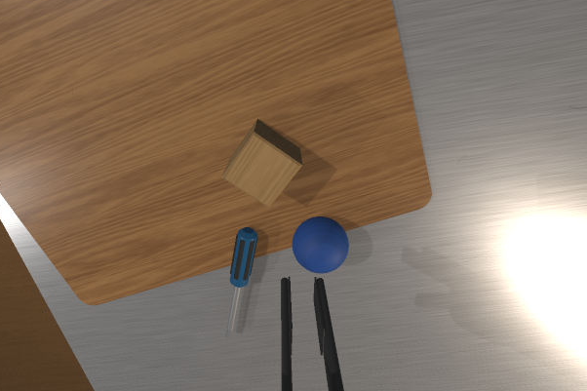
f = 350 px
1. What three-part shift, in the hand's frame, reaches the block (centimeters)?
left: 1.9 / up: 3.2 / forward: 7.4
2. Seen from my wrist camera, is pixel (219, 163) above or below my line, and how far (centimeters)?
up: 2.0
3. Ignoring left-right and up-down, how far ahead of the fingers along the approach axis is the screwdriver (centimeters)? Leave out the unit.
9.7
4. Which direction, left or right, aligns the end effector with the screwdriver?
left
